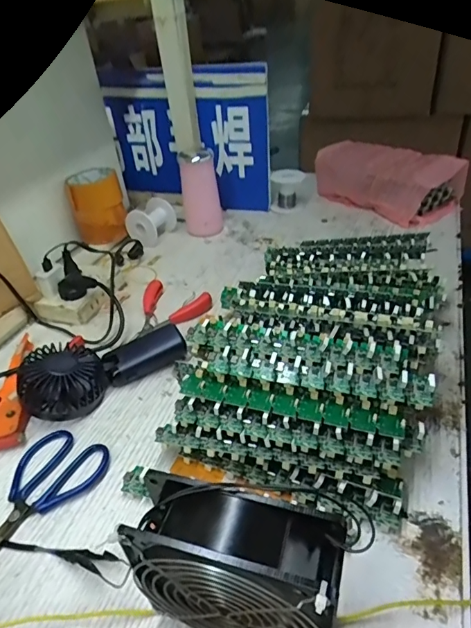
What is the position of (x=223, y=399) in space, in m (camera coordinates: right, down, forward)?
(-0.011, 0.076, 0.398)

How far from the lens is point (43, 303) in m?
0.600

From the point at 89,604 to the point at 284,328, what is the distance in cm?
27.4

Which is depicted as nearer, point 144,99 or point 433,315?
point 433,315

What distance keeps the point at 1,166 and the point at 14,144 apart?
0.048 metres

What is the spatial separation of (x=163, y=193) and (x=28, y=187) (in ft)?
0.796

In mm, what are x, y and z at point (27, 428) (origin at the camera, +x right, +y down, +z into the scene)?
(-218, 119, 467)

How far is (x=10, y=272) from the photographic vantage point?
22.15 inches

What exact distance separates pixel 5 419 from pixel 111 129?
56.7 cm

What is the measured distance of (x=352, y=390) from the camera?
381mm

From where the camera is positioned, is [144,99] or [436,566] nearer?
[436,566]

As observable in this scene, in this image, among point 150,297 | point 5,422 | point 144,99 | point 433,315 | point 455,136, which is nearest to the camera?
point 5,422

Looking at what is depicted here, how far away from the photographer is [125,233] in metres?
0.751

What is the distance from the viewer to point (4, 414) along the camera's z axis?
45.4 cm

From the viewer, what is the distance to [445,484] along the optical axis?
1.229ft

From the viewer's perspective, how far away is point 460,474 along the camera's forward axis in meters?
0.381

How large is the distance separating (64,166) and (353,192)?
51.4 centimetres

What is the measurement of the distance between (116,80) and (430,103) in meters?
0.752

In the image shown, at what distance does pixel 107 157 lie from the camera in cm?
81.2

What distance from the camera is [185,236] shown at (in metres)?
0.765

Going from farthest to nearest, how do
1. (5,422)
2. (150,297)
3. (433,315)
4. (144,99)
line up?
(144,99) > (150,297) > (433,315) > (5,422)

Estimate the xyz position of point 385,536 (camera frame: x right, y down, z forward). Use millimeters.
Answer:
(116, 172, 345)
